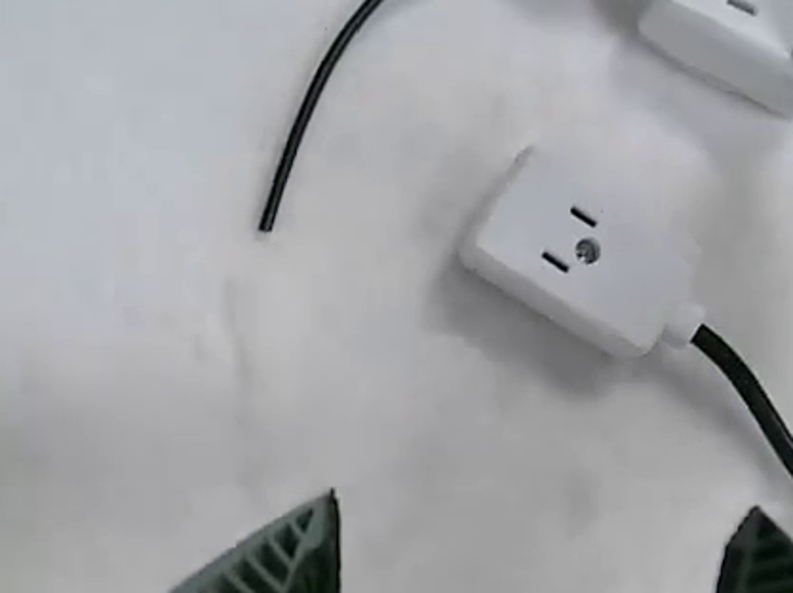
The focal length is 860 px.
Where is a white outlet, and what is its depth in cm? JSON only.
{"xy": [605, 278], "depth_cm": 19.5}
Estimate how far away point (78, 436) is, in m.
0.191
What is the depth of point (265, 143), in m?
0.189
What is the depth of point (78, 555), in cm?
19.2
